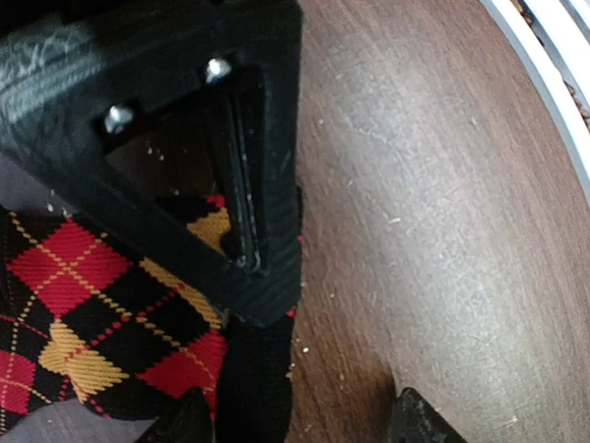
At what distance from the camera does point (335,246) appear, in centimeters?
Approximately 10.5 cm.

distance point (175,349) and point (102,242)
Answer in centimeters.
Approximately 4.7 cm.

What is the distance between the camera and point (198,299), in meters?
Approximately 0.102 m.

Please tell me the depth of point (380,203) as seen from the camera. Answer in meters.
Approximately 0.105 m.

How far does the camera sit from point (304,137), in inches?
Approximately 4.4 in.

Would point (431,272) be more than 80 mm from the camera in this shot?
Yes.

